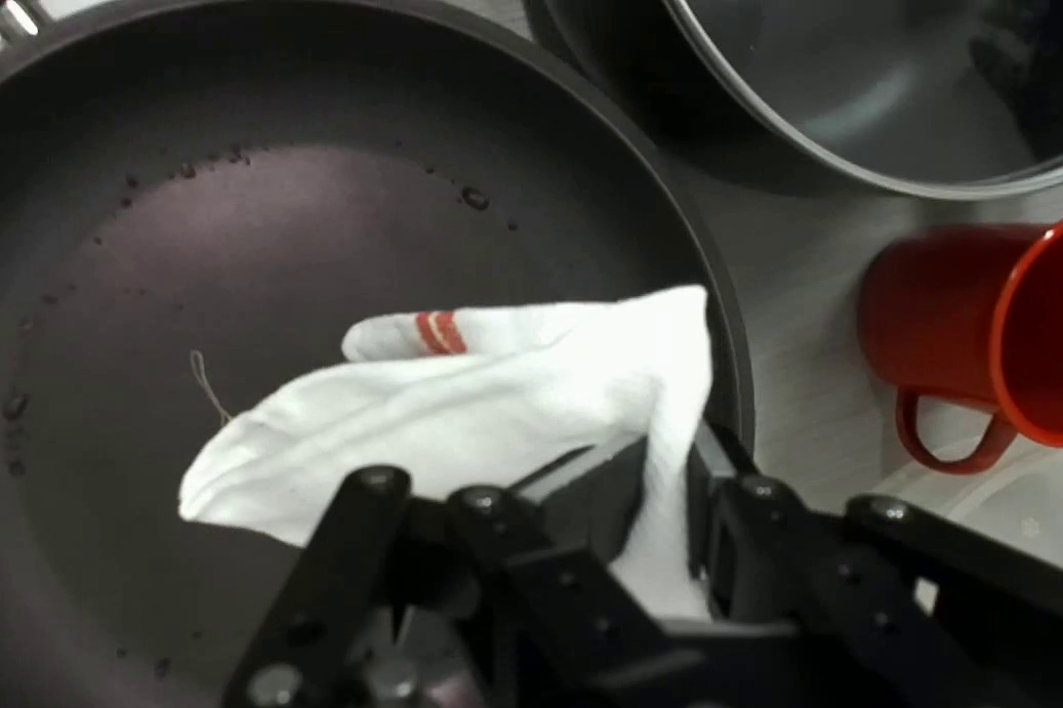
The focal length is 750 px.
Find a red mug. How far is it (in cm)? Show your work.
Location: (1012, 288)
Endpoints: (1004, 225), (1026, 435)
Size in the image = sqrt((1026 - 1004)^2 + (435 - 225)^2) = 211 px
True size: about 7.9 cm
Distance = focal length * true size / size in the image = 750 * 7.9 / 211 = 28.1 cm
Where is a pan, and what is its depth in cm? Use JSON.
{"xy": [209, 177], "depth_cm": 27.4}
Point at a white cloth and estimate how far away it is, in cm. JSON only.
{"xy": [469, 392], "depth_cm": 17.7}
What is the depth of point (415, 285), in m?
0.30
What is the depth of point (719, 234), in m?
0.33
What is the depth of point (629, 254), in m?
0.28
